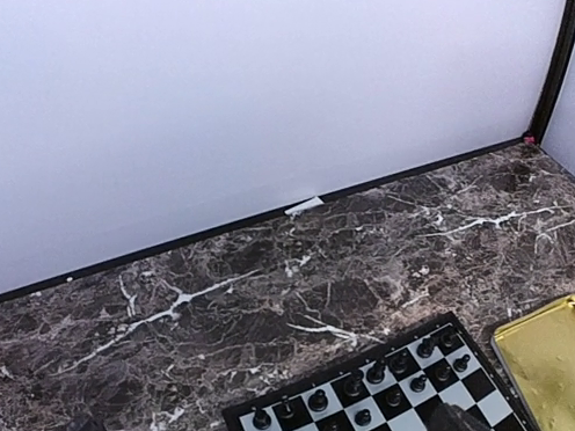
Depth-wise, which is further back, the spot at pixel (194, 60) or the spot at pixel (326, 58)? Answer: Between the spot at pixel (326, 58) and the spot at pixel (194, 60), the one that lies farther from the camera is the spot at pixel (326, 58).
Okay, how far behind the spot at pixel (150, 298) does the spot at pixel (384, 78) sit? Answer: The depth of the spot at pixel (384, 78) minus the depth of the spot at pixel (150, 298) comes out to 72 millimeters.
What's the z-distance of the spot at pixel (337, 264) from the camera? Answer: The z-distance from the camera to the spot at pixel (337, 264) is 509 millimeters.
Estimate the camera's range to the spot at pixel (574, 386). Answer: The estimated depth of the spot at pixel (574, 386) from the camera is 359 millimeters.
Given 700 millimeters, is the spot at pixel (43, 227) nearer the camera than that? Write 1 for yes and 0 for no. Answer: 1
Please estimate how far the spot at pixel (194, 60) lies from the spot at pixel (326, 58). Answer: Taking depth into account, the spot at pixel (194, 60) and the spot at pixel (326, 58) are 171 millimeters apart.
